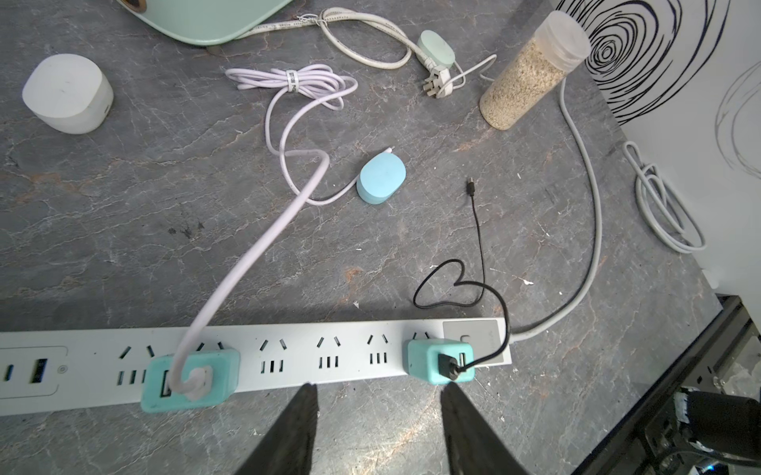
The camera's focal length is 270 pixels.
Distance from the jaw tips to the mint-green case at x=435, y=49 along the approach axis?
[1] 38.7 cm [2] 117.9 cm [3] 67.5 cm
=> 1
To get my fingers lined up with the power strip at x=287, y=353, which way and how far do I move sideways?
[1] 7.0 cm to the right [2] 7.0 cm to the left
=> 2
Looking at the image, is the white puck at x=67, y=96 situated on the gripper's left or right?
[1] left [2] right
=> 1
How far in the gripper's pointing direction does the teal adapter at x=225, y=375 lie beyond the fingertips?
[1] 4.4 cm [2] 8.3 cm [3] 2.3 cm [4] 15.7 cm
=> 1
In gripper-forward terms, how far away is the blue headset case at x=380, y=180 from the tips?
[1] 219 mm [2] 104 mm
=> 1
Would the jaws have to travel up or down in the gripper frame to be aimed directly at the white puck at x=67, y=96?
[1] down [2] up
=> 2
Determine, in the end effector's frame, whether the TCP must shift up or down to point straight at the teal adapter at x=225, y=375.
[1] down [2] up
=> 1
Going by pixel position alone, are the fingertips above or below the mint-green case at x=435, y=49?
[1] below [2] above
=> 1
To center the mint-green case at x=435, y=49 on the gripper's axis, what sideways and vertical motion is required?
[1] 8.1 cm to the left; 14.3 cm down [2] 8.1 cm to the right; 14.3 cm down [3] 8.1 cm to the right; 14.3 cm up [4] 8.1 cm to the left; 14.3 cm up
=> 3
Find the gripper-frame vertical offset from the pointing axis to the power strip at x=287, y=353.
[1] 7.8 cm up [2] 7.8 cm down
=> 2
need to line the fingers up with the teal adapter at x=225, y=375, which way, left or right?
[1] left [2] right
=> 1
